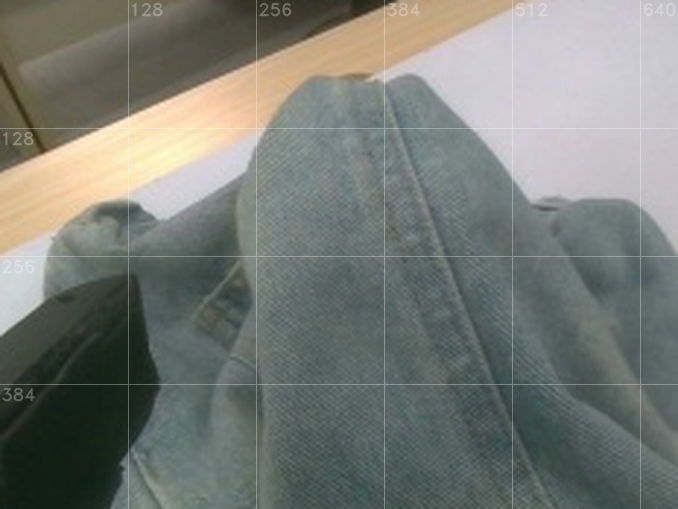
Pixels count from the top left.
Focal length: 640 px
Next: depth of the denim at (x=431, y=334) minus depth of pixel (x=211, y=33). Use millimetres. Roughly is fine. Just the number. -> -1550
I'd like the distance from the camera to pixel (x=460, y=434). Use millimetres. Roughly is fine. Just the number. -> 131
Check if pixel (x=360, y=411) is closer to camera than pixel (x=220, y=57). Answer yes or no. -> yes
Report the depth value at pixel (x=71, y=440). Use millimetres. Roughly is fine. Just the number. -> 73
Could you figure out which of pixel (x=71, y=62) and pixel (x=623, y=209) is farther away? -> pixel (x=71, y=62)
